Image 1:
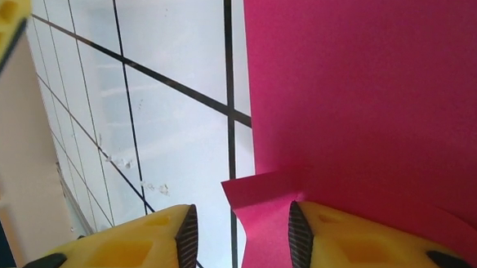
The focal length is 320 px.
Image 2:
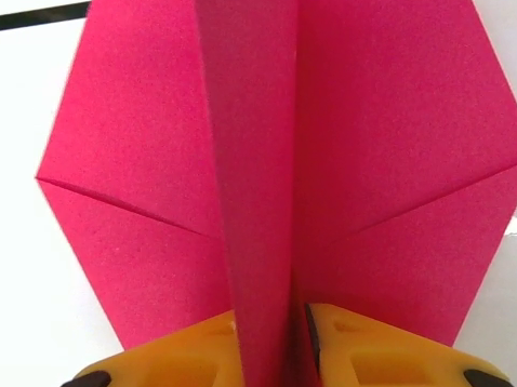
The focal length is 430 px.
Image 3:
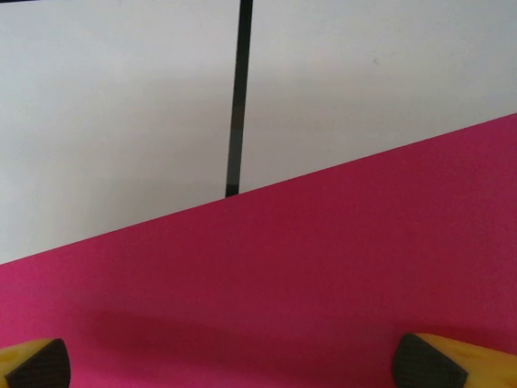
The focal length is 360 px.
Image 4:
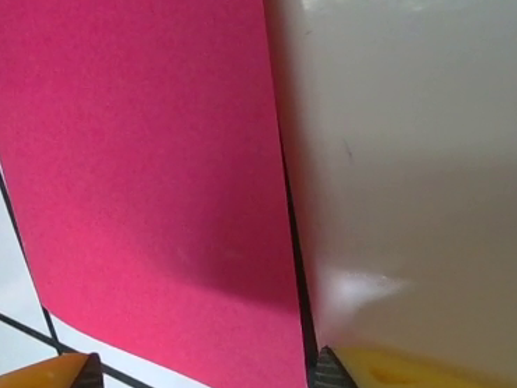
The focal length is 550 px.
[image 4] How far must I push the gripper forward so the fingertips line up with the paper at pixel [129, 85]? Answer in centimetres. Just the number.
3.5
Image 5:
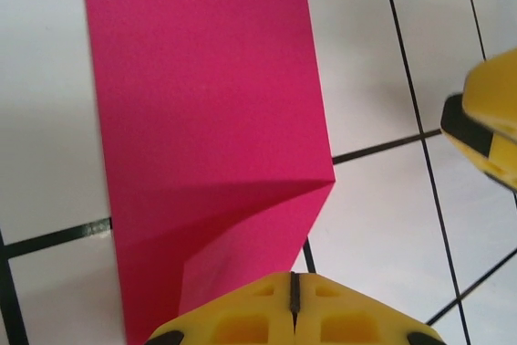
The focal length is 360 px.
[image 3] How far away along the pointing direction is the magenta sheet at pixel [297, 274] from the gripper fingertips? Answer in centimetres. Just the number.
1.5
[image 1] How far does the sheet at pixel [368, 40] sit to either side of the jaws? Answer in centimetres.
2.5 to the right
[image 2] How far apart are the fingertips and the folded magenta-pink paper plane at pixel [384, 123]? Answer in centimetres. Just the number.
4.9
